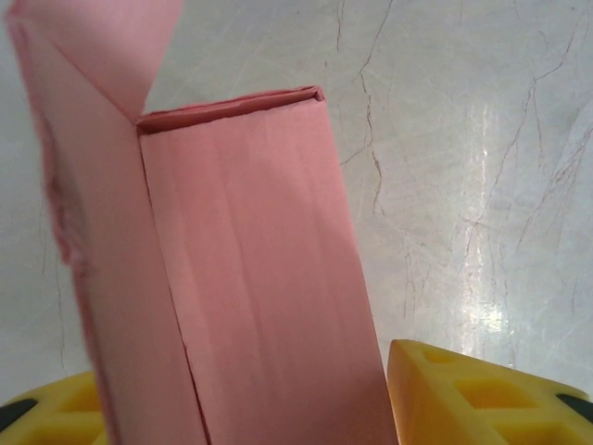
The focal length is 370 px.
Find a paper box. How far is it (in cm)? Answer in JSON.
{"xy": [202, 229], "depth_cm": 7.6}
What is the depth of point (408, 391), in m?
0.079
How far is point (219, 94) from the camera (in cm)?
17.6
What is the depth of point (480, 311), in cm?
17.8
